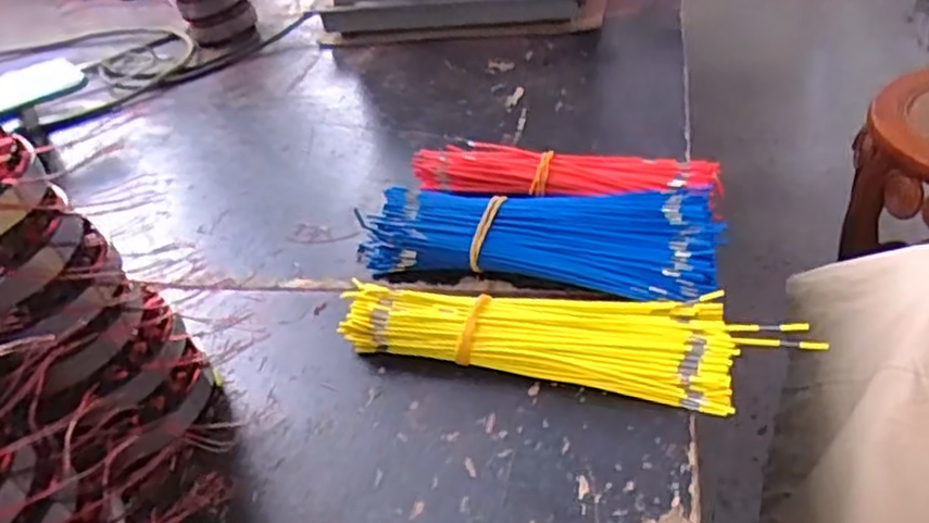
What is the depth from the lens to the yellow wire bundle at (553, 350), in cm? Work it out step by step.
Opposite edges: (339, 325), (827, 346)
Physical size parallel to the image plane ≈ 29.7 cm
Size in the image = √((827 - 339)² + (346 - 325)²) = 488 px
Focal length ≈ 750 px
Distance = focal length × physical size / size in the image = 750 × 29.7 / 488 = 45.6 cm
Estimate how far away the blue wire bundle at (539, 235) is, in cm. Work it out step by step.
Opposite edges: (359, 242), (717, 249)
Physical size parallel to the image plane ≈ 25.2 cm
Size in the image = √((717 - 359)² + (249 - 242)²) = 358 px
Distance = focal length × physical size / size in the image = 750 × 25.2 / 358 = 52.8 cm
